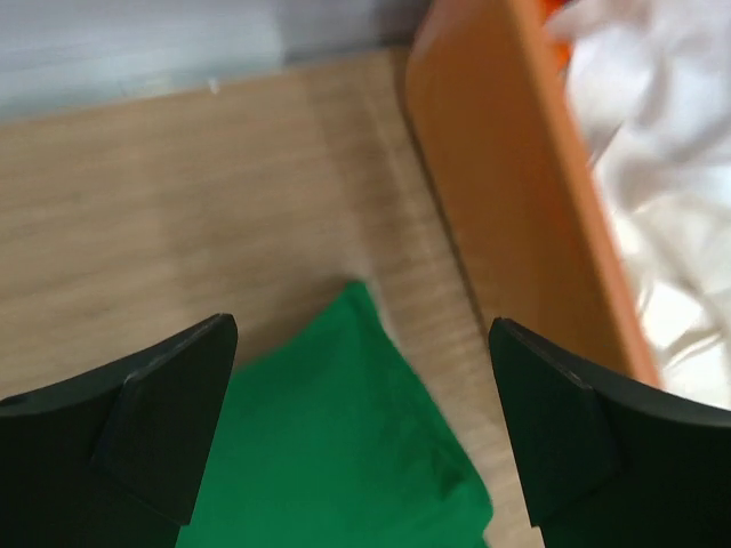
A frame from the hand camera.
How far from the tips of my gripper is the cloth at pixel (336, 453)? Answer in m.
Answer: Around 0.179 m
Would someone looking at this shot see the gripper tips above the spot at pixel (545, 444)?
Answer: Yes
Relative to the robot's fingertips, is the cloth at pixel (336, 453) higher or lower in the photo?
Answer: Lower
